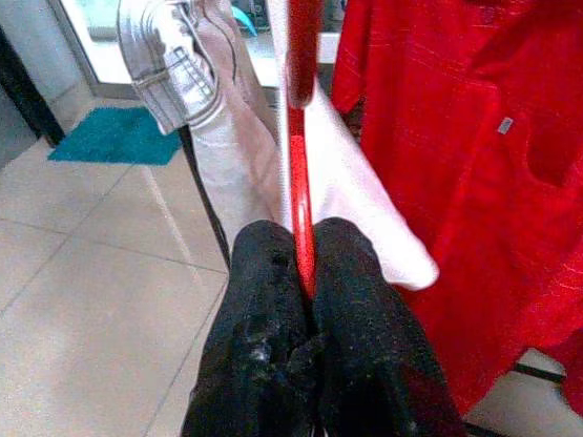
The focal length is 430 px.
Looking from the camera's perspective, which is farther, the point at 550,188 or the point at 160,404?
the point at 160,404

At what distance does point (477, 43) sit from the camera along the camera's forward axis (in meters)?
0.35

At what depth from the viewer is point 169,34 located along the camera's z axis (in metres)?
0.31

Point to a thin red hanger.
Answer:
(304,102)

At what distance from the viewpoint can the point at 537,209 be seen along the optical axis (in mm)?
364

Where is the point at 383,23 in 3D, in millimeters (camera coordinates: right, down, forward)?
(92, -193, 420)

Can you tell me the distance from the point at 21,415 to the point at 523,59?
1050mm

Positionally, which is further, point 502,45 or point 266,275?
point 502,45

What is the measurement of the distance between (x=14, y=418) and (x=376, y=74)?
958 millimetres

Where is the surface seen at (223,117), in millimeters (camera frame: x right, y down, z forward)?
(-55, -82, 342)

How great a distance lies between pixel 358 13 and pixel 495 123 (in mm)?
189

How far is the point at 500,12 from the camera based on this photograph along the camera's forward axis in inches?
12.68

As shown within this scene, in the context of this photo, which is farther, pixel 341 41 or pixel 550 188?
pixel 341 41

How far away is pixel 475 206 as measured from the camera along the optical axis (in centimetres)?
42.8

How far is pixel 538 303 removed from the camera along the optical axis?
0.39 metres

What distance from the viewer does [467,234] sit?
455 mm

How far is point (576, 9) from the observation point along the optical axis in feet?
0.90

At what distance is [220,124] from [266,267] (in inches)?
11.34
